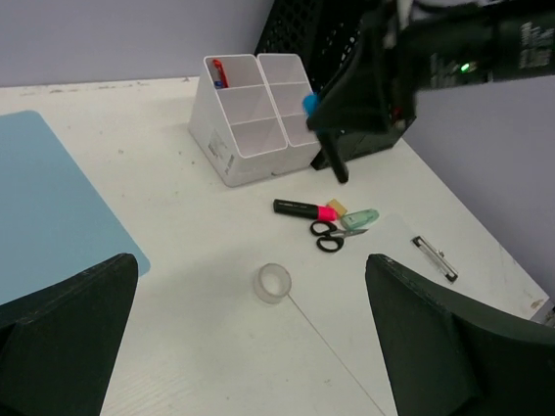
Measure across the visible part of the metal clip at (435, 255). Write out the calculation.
True span ~ 9.8 cm
Opposite edges: (417, 236), (457, 278)
Span in pixels = sqrt((457 - 417)**2 + (278 - 236)**2) = 58 px
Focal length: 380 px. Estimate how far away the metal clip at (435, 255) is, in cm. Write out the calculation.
Depth = focal length * true span / span in pixels = 380 * 9.8 / 58 = 64.2 cm
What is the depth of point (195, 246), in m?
0.517
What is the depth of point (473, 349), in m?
0.073
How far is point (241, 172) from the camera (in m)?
0.582
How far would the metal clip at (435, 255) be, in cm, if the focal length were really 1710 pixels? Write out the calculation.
Depth = focal length * true span / span in pixels = 1710 * 9.8 / 58 = 288.9 cm
